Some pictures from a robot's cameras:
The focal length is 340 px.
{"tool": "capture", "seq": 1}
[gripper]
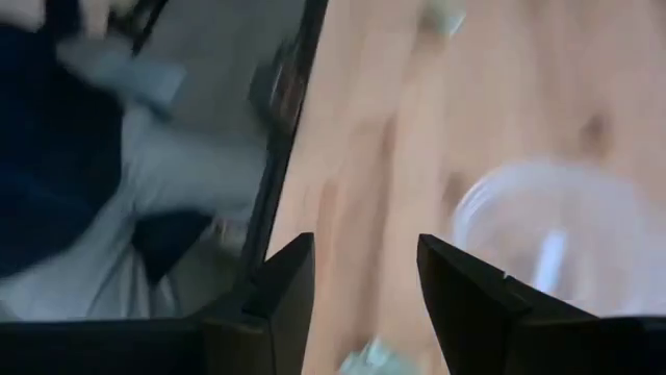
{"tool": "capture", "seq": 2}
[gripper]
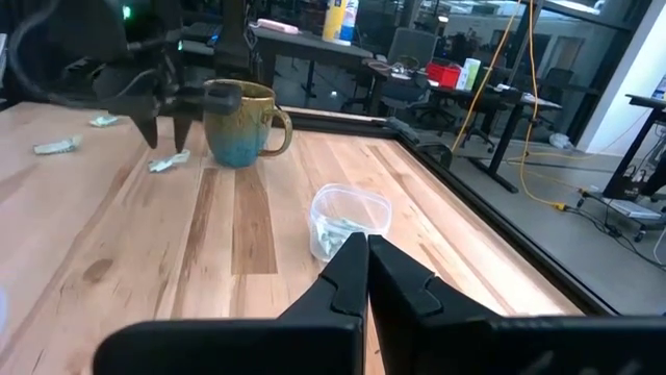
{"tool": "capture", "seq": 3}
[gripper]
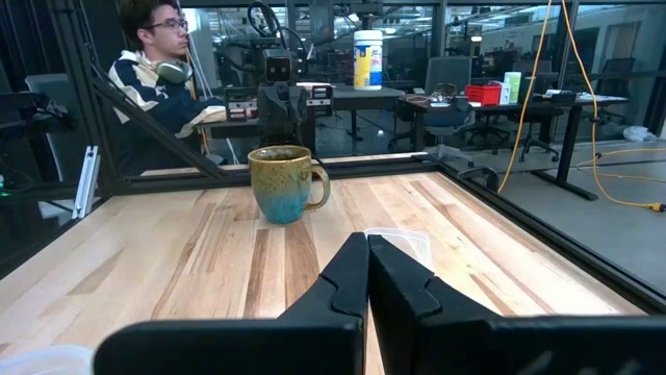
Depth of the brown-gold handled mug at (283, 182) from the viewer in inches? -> 20.2 inches.
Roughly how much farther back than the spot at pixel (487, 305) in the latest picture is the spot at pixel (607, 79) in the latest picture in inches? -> 134.2 inches.
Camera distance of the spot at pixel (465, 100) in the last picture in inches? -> 100.9 inches.
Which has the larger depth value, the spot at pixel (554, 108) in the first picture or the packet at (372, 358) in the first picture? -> The spot at pixel (554, 108) in the first picture.
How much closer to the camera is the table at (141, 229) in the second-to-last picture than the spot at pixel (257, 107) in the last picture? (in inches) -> 8.5 inches.
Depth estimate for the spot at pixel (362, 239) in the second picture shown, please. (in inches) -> 3.9 inches.
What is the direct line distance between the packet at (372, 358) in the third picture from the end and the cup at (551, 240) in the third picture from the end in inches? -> 5.9 inches.
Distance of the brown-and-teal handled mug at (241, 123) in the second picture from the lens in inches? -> 18.3 inches.
